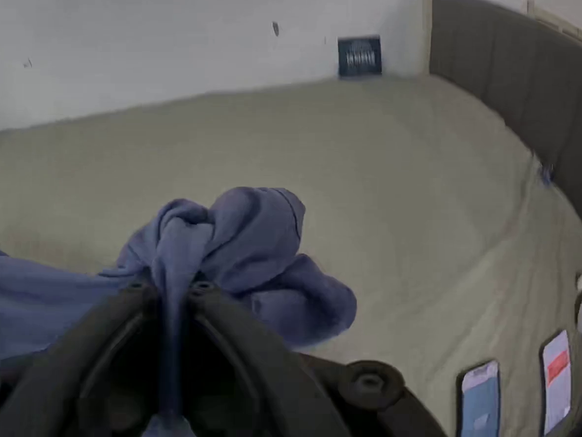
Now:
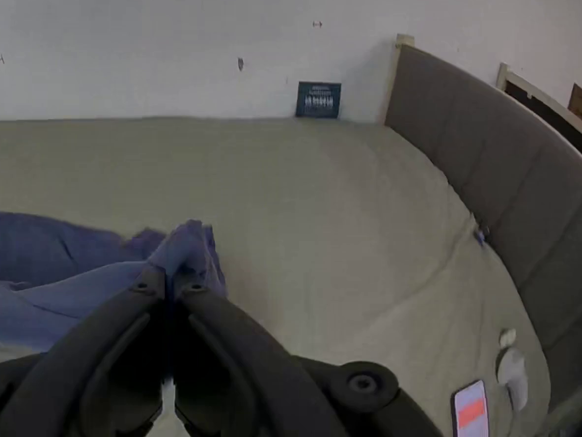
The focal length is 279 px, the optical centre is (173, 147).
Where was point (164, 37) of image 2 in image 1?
[193, 13]
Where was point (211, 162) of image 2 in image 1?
[265, 132]
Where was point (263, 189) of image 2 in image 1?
[326, 152]
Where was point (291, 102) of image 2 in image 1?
[332, 63]
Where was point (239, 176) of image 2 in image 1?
[298, 141]
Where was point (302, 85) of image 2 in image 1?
[341, 43]
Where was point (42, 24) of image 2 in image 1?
[65, 20]
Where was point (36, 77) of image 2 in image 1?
[67, 75]
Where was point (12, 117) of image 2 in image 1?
[48, 120]
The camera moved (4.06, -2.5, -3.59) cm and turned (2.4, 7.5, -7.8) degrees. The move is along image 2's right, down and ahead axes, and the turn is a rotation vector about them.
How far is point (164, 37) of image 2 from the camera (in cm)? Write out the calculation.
Match in image 1: (193, 13)
Lens distortion: too large to triangulate
Depth by eye: about 93.5 cm
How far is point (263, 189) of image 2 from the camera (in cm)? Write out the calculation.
Match in image 1: (326, 152)
Lens distortion: too large to triangulate
Depth by eye: about 61.9 cm
